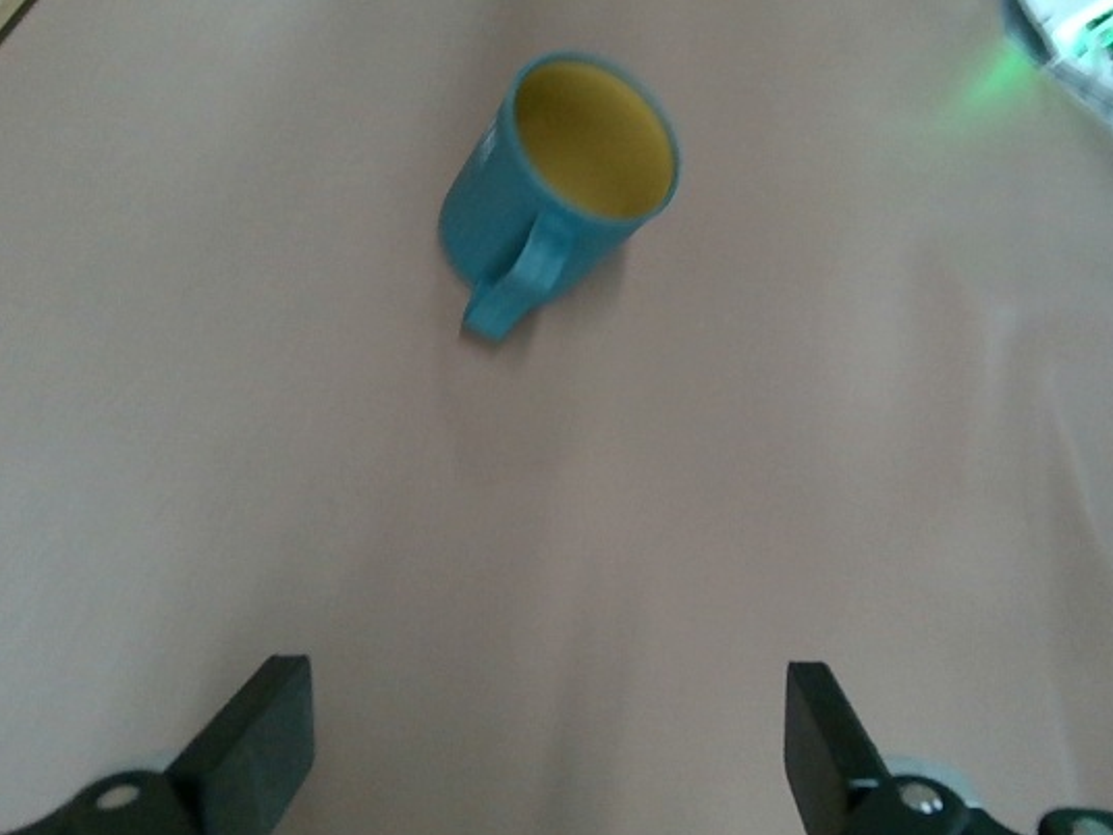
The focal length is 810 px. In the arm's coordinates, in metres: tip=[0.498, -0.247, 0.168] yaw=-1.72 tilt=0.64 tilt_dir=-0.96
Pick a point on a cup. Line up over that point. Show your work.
Cup: pixel (528, 185)
Going straight down, the gripper lands at: (364, 669)
Offset right in the image: about 0.030 m
Offset up in the image: about 0.173 m
Image right, in the arm's axes = (cos(yaw), sin(yaw)) = (cos(-1.72), sin(-1.72)) = (-0.149, -0.989)
Image up, in the arm's axes = (-sin(yaw), cos(yaw)) = (0.989, -0.149)
Move = offset right * image right + offset up * image up = 0.030 * (-0.149, -0.989) + 0.173 * (0.989, -0.149) = (0.167, -0.055) m
New position = tip + move = (0.498, -0.247) + (0.167, -0.055) = (0.665, -0.302) m
Distance to move = sqrt(0.167^2 + (-0.055)^2) = 0.176 m
Lined up already (within 0.02 m)? 0.176 >= 0.02, so no
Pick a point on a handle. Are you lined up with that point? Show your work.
Handle: pixel (501, 302)
Going straight down, the gripper lands at: (364, 669)
Offset right in the image: about 0.037 m
Offset up in the image: about 0.144 m
Image right, in the arm's axes = (cos(yaw), sin(yaw)) = (cos(-1.72), sin(-1.72)) = (-0.149, -0.989)
Image up, in the arm's axes = (-sin(yaw), cos(yaw)) = (0.989, -0.149)
Move = offset right * image right + offset up * image up = 0.037 * (-0.149, -0.989) + 0.144 * (0.989, -0.149) = (0.137, -0.058) m
New position = tip + move = (0.498, -0.247) + (0.137, -0.058) = (0.635, -0.305) m
Distance to move = sqrt(0.137^2 + (-0.058)^2) = 0.149 m
Lined up (within 0.02 m)? 0.149 >= 0.02, so no
